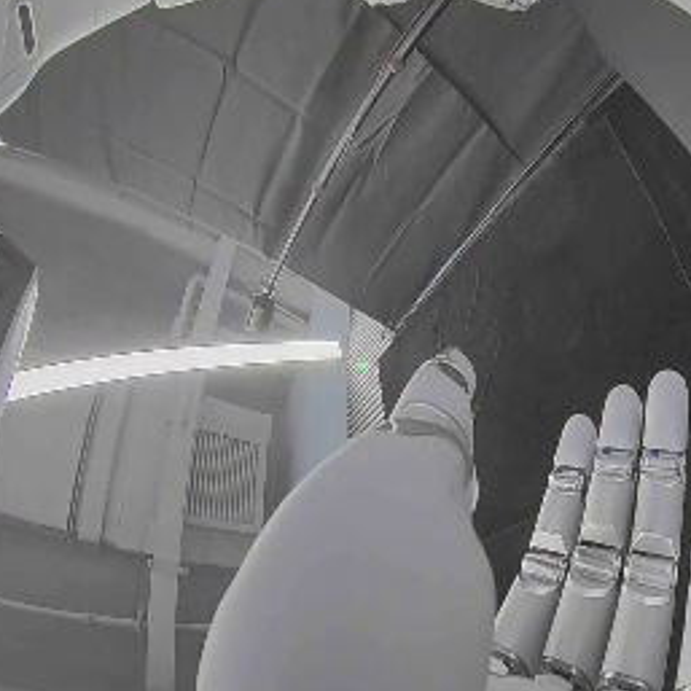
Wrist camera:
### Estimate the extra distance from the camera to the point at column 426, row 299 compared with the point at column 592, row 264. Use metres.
0.57 metres

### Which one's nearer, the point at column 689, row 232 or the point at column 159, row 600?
the point at column 689, row 232

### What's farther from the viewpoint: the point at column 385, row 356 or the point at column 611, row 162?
the point at column 385, row 356

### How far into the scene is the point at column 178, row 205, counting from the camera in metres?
1.27 metres

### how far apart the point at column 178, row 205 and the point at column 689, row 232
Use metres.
1.48 metres

